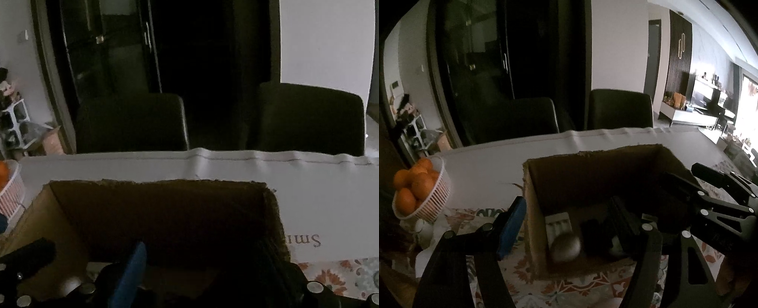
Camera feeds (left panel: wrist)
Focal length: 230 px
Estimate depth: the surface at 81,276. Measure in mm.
about 247mm
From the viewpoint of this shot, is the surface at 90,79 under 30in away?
no
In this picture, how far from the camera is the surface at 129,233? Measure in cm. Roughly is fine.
about 24cm
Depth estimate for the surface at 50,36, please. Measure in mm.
about 1284mm
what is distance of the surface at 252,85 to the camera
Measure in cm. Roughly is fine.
about 140cm
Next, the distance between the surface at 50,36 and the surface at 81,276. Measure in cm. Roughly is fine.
about 169cm
